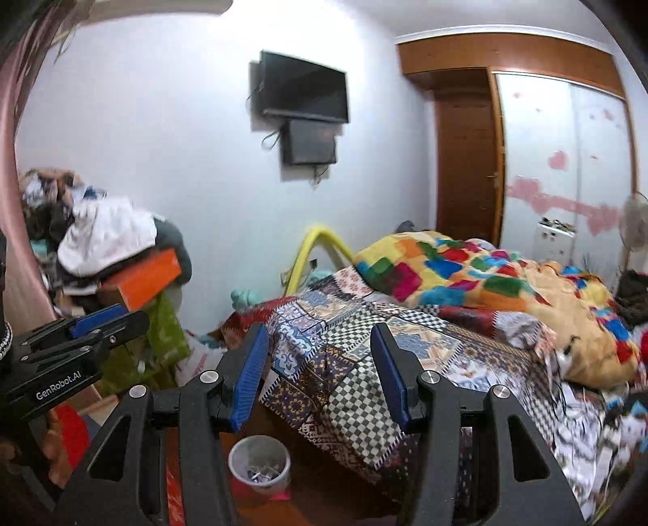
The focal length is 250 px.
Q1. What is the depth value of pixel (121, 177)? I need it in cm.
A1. 83.6cm

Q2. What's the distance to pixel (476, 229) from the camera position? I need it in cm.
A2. 255.7cm

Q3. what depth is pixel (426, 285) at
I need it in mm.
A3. 917mm

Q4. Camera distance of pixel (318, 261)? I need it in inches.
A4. 72.1in

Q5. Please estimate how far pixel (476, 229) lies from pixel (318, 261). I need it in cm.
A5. 209.5cm

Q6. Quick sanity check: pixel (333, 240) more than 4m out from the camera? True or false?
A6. false

